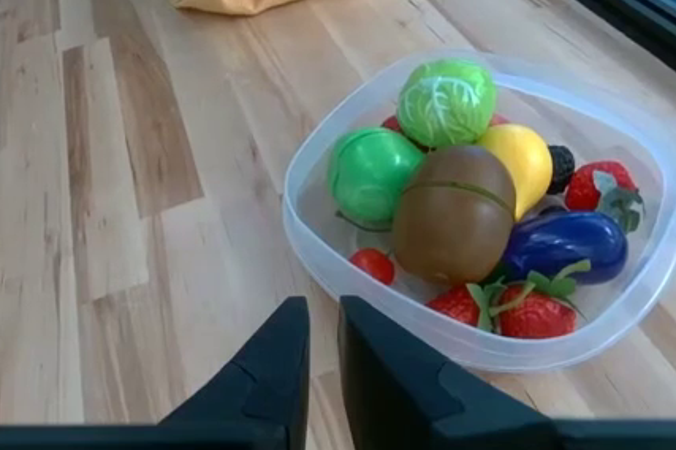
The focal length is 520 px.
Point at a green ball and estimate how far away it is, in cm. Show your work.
Location: (448, 92)
Opposite edges: (399, 103), (494, 103)
Apparent size = 494 - 399 = 95 px
True size ~ 4.7 cm
Depth = focal length * true size / apparent size = 520 * 4.7 / 95 = 25.7 cm
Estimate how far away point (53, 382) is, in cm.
27.1
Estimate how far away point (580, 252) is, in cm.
23.0
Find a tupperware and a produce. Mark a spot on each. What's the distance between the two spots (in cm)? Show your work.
Tupperware: at (581, 118), depth ~ 27.9 cm
Produce: at (512, 141), depth ~ 25.8 cm
Gap across the image ~ 5.1 cm
Depth gap = 27.9 - 25.8 = 2.1 cm
Distance = sqrt(gap across the image**2 + depth gap**2) = sqrt(5.1**2 + 2.1**2) = 5.5 cm
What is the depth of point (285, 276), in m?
0.29
